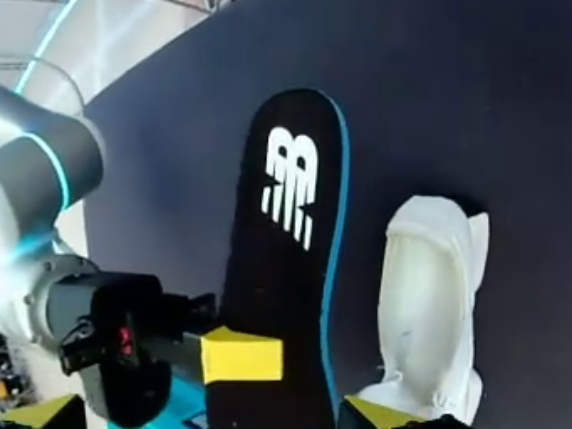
Compute the depth of pixel 34,372 in camera coordinates. Round it.

440 cm

Compute the depth of pixel 324,317 in camera coordinates. Round it.

16 cm

Compute the depth of pixel 114,4 in camera coordinates. Round it.

215 cm

Compute the depth of pixel 244,81 in camera coordinates. Round it.

48 cm

Compute the depth of pixel 14,315 in camera coordinates. Round it.

23 cm

Compute the depth of pixel 482,247 in camera coordinates. Round it.

30 cm

Looking at this photo, what's the depth of pixel 497,263? Round it.

30 cm

In three-dimensional space, how far apart are pixel 114,4 and pixel 34,372? Round it.

568 cm

